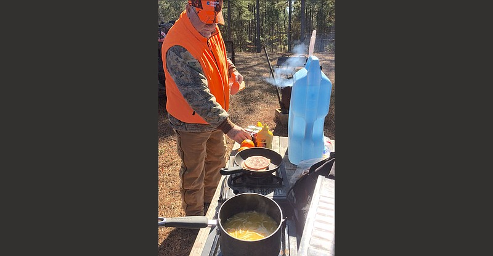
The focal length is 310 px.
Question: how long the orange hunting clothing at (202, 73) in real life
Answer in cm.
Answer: 66 cm

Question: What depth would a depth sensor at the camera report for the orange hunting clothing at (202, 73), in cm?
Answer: 175 cm

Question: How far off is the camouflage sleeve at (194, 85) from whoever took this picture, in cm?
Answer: 171 cm

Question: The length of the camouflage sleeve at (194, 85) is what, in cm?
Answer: 51 cm

